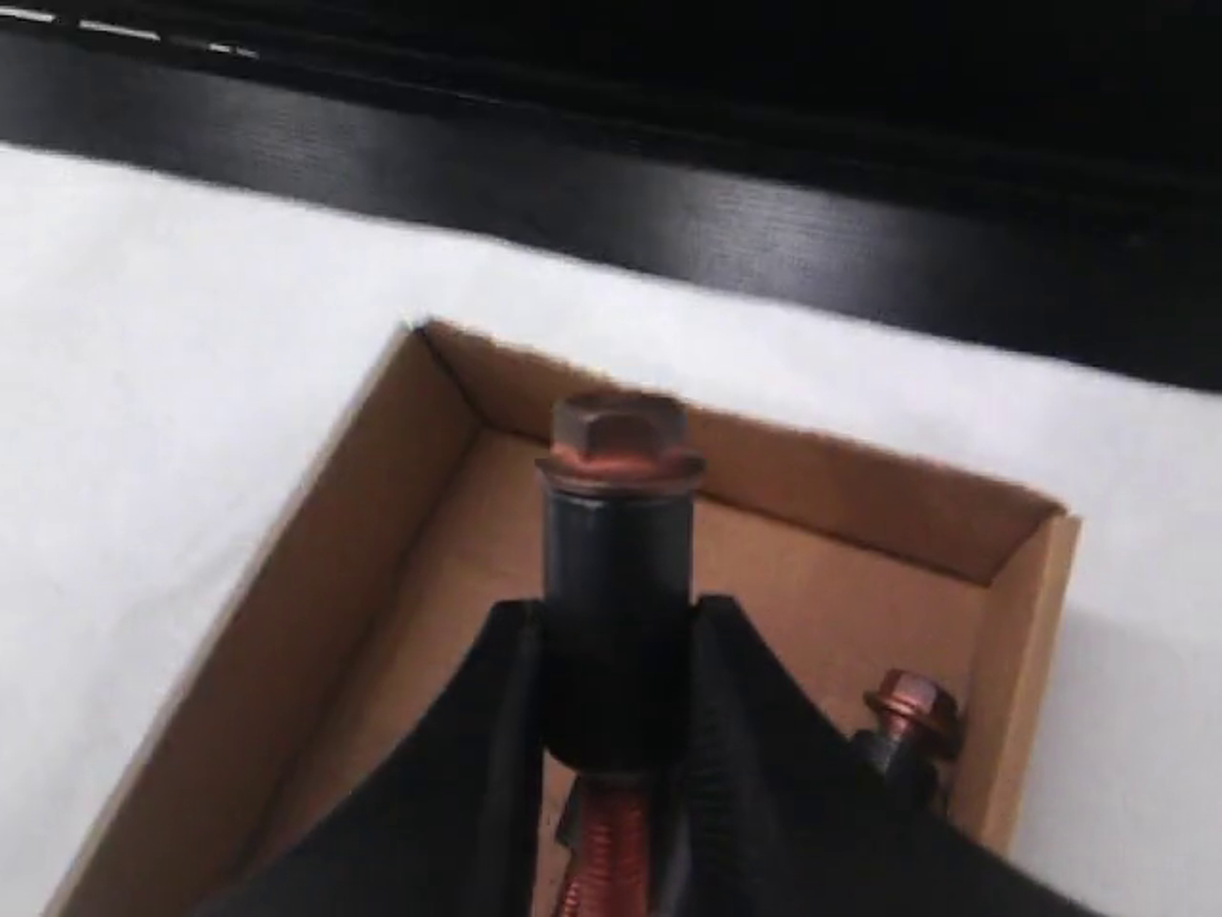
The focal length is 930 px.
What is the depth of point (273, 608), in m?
0.205
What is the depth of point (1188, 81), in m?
0.260
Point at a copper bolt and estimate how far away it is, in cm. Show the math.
Position in the image: (617, 440)
Edge pixels: (552, 443), (682, 443)
Size in pixels = 682 - 552 = 130 px
Actual size ≈ 1.5 cm
Distance = focal length × actual size / size in pixels = 930 × 1.5 / 130 = 10.7 cm
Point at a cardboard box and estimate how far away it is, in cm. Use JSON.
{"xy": [867, 558], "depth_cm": 23.5}
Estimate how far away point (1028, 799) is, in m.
0.204
